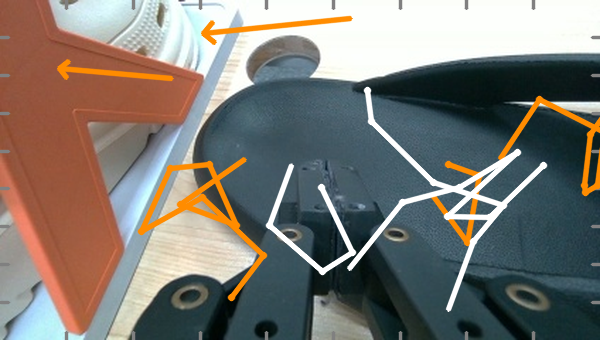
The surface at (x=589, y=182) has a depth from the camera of 11.2 centimetres.
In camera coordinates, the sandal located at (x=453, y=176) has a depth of 12.7 centimetres.
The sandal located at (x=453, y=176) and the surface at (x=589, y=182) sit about 4.5 centimetres from each other.
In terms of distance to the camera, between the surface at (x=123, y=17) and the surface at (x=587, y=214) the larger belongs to the surface at (x=123, y=17).
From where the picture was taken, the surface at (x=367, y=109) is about 16.3 centimetres away.
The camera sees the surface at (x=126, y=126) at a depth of 15.5 centimetres.
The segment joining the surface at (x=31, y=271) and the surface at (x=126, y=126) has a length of 7.5 centimetres.
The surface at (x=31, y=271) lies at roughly 13.3 centimetres from the camera.
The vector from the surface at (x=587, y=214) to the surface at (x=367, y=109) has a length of 9.8 centimetres.
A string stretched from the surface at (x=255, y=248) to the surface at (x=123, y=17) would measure 13.1 centimetres.
